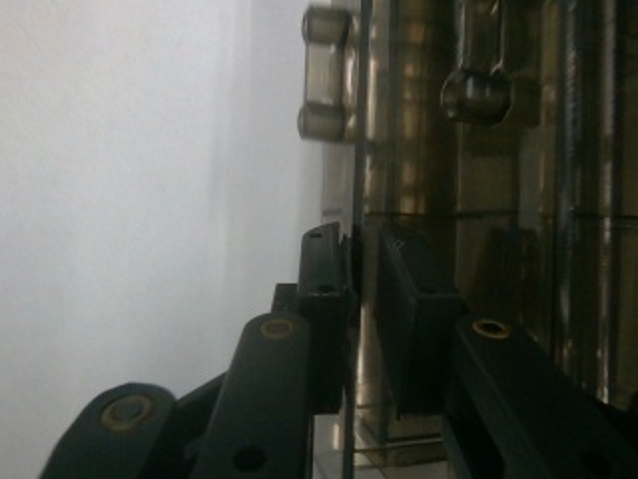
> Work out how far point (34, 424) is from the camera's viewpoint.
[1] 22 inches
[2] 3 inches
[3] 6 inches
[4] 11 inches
3
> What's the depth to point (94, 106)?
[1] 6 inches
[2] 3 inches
1
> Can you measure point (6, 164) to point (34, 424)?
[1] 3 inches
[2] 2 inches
1
